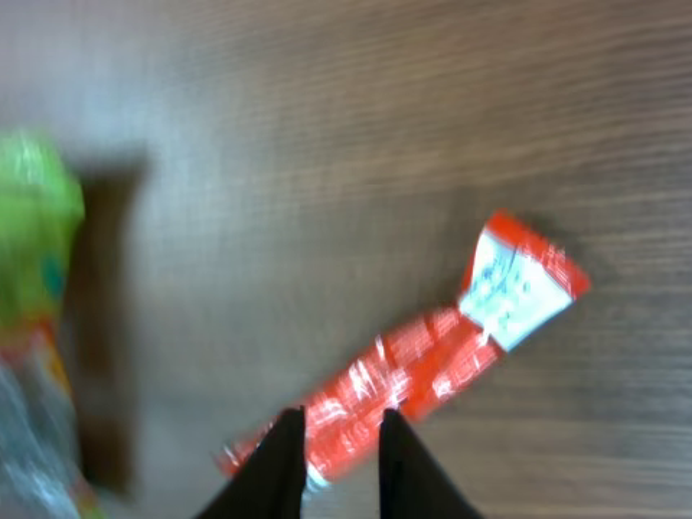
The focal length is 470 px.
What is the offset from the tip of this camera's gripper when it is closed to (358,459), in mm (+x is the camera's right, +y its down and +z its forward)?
(6, 41, 83)

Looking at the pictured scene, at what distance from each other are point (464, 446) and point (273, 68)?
5.91 inches

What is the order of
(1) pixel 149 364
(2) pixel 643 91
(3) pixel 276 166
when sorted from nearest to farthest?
(2) pixel 643 91 → (3) pixel 276 166 → (1) pixel 149 364

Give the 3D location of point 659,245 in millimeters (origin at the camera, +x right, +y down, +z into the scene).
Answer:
(96, -4, 143)

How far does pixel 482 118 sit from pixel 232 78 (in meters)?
0.087

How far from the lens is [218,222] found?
175 mm

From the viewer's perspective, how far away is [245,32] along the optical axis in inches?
6.29

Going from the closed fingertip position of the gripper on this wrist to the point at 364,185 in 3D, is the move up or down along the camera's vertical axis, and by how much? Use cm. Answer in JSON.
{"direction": "up", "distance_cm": 6.0}

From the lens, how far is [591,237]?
147 mm

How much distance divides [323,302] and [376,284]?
0.021 metres

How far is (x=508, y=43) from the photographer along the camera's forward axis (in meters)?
0.142

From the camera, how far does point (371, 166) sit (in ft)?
0.520

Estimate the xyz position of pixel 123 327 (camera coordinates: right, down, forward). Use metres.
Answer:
(-0.093, 0.029, 0.195)

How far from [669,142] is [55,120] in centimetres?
21.7

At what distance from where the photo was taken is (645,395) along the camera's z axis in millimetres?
152

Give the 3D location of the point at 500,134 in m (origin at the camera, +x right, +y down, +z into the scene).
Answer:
(0.049, -0.039, 0.147)

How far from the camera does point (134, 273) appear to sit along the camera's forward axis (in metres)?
0.188

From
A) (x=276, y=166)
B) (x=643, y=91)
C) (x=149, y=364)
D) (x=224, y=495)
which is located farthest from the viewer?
(x=149, y=364)

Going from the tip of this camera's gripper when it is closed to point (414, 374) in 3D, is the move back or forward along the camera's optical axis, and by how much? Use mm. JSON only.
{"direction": "forward", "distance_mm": 69}

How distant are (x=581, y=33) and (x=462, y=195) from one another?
58 mm

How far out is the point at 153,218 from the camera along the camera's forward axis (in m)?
0.181

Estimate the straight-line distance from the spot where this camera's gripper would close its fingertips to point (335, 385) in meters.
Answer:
0.081

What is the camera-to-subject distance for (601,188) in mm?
144

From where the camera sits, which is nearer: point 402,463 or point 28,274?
point 402,463

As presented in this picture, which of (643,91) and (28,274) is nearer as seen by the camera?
(643,91)

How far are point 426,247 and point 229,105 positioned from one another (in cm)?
8.5
